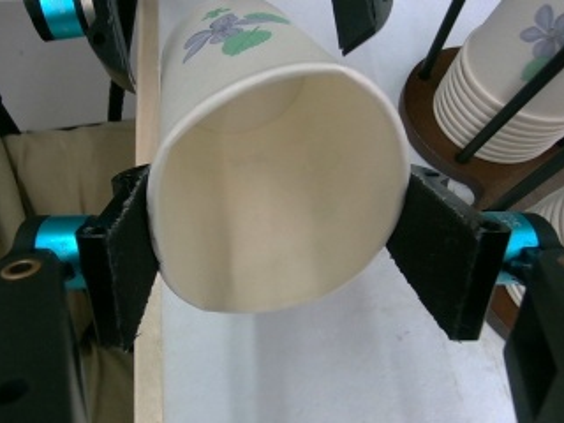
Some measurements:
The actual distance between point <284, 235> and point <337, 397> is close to 4 inches.
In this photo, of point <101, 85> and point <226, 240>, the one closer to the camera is point <226, 240>.
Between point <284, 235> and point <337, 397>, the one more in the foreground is point <284, 235>.
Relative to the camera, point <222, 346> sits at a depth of 8 inches.
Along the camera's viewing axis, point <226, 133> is 6 inches out.
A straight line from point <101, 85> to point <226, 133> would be 42 inches long.
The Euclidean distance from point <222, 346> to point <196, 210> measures 4 inches.
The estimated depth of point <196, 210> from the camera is 5 inches.
